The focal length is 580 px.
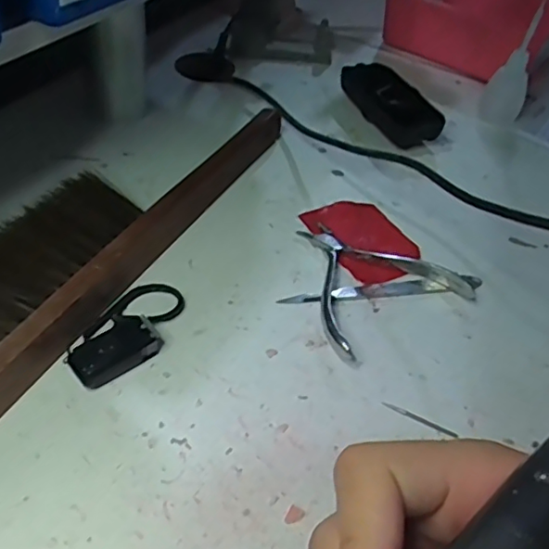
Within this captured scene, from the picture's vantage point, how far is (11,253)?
0.34 m

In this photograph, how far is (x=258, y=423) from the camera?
30.2 centimetres

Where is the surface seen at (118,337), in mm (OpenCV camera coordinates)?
(-84, 34, 312)

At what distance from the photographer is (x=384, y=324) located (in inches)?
14.20

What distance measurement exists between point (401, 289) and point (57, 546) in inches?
9.56

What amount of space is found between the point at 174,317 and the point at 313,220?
0.13 meters

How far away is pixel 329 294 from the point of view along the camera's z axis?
362mm

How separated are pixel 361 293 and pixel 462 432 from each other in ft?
0.34

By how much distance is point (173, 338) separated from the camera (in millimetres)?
334

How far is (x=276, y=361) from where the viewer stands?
333mm

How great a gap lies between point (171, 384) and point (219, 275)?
0.284 feet

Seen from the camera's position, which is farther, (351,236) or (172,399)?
(351,236)

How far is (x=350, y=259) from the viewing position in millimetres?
392

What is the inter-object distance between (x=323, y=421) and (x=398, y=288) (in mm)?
113

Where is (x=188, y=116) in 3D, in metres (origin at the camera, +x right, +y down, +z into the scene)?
(-0.076, -0.141, 0.516)

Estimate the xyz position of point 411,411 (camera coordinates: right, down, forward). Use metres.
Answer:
(0.074, 0.074, 0.314)

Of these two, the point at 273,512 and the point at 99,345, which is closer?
the point at 273,512

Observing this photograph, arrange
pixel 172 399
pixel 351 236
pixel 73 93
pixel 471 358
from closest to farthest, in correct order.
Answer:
pixel 172 399, pixel 471 358, pixel 351 236, pixel 73 93

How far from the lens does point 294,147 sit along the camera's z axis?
19.31 inches

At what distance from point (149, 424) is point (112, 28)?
306 mm

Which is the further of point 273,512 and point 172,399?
point 172,399

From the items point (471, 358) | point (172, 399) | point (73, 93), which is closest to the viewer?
point (172, 399)

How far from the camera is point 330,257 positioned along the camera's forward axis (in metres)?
0.39
